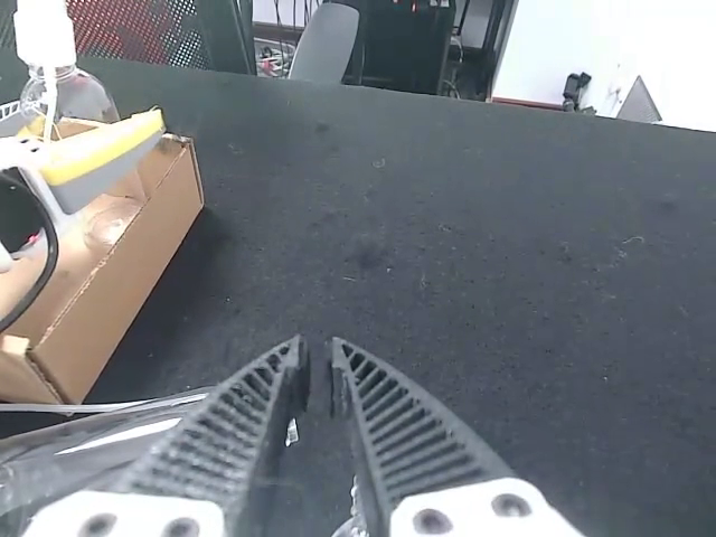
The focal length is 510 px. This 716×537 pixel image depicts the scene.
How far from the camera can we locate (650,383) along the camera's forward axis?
0.241 m

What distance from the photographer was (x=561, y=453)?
8.58 inches

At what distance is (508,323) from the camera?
260 millimetres

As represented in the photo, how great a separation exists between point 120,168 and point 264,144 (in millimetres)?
127

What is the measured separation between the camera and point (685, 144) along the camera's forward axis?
0.363 meters

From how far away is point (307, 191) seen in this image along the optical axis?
0.320 meters

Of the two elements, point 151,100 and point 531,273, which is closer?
point 531,273

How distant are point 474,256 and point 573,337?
0.067 m

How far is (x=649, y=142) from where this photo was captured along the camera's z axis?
0.363 metres

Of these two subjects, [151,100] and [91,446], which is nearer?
[91,446]

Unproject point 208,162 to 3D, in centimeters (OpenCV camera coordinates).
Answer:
(-9.5, -6.6, 33.6)

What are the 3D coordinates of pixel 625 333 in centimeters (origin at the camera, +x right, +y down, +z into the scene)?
(13.9, 3.6, 25.8)

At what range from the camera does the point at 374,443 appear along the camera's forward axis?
0.095m

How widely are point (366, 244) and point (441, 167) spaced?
8.7cm

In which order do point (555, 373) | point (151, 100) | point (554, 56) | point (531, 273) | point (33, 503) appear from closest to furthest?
point (33, 503) → point (555, 373) → point (531, 273) → point (151, 100) → point (554, 56)

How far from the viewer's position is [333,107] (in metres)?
0.380

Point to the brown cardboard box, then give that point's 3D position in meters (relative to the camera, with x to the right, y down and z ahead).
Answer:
(123, 269), at (-0.110, 0.003, 0.246)

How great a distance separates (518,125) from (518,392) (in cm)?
21.4
